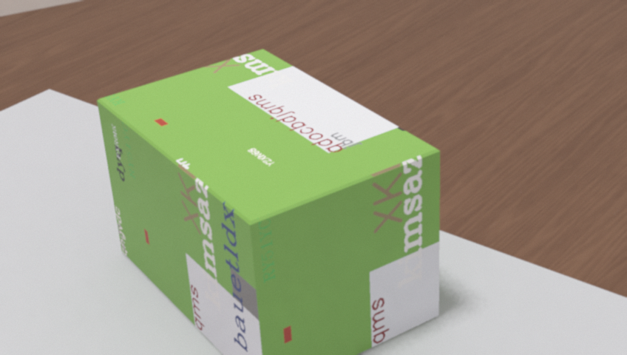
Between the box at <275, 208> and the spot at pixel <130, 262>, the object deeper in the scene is the spot at pixel <130, 262>.
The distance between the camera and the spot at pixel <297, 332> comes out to 364 mm.
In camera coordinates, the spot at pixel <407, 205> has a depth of 370 mm.
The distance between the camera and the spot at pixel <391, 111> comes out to 2681 mm.
